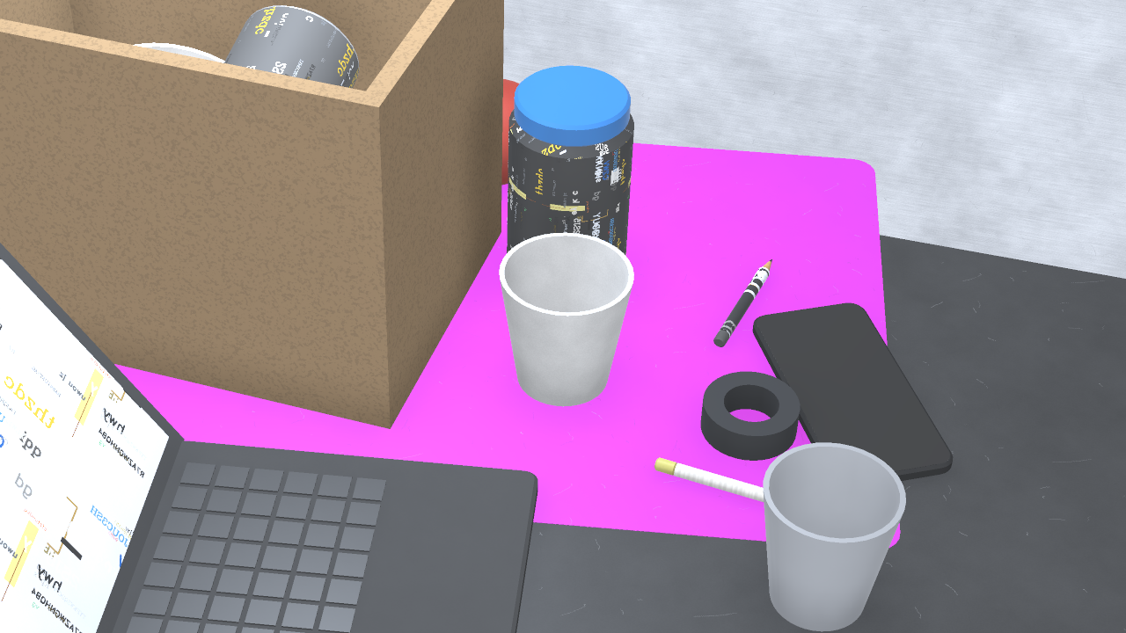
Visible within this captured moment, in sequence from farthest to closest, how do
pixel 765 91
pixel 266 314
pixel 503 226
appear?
pixel 765 91, pixel 503 226, pixel 266 314

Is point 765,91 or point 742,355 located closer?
point 742,355

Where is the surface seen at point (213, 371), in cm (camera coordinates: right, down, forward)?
(-20.4, 3.2, 113.2)

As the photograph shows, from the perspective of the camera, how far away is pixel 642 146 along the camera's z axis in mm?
1349

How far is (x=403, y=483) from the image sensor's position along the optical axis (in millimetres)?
1066

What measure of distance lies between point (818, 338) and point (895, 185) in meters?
0.53

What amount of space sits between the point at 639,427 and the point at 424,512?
14.7cm

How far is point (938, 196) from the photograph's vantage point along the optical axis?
1672 mm

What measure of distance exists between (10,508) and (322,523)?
171 millimetres

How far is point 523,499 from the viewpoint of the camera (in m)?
1.06

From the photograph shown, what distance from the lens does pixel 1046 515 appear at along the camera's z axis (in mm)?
1079

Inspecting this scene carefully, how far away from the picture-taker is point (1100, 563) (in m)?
1.05

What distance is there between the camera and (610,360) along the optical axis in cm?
113.1

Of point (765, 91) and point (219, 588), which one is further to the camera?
point (765, 91)

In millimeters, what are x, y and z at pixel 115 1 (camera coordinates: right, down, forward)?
(-283, -200, 1231)

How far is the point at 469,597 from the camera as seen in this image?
1003mm

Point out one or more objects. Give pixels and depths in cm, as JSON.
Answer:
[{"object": "jar", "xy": [570, 156], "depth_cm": 113.3}, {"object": "pen", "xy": [742, 305], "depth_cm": 120.3}]

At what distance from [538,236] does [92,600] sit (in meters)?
0.33
